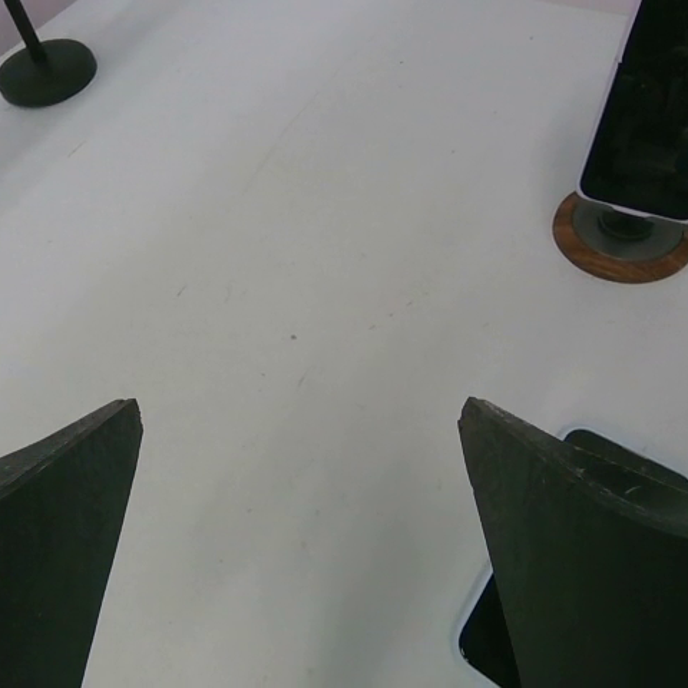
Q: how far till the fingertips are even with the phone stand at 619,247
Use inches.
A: 8.3 inches.
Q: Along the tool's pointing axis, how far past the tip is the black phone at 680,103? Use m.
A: 0.205 metres.
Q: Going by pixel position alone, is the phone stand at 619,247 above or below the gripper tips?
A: Above.
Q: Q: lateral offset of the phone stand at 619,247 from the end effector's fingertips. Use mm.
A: 217 millimetres to the right.
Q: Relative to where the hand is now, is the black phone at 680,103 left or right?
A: Right.
